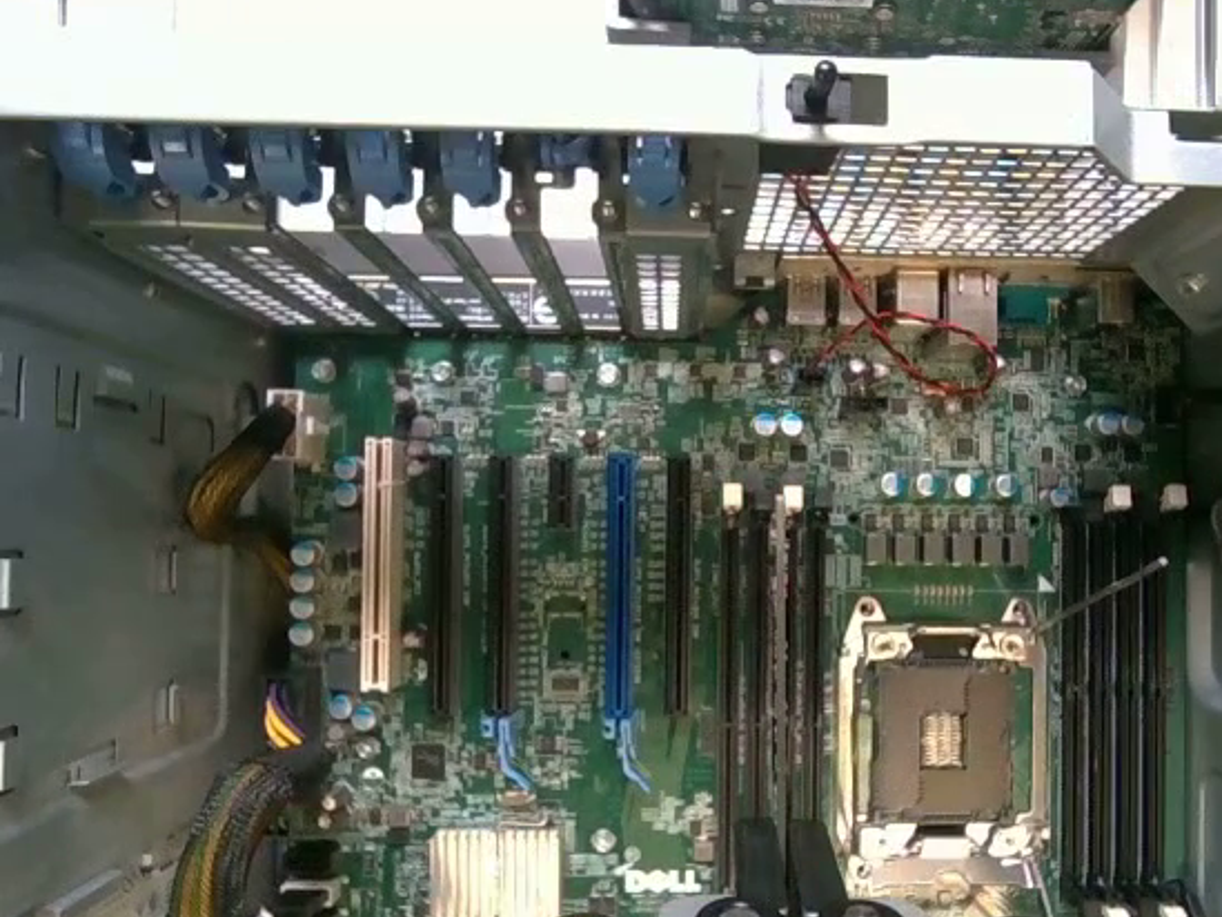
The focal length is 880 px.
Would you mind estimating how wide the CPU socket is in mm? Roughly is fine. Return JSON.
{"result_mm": 78}
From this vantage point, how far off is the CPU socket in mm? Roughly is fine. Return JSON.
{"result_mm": 315}
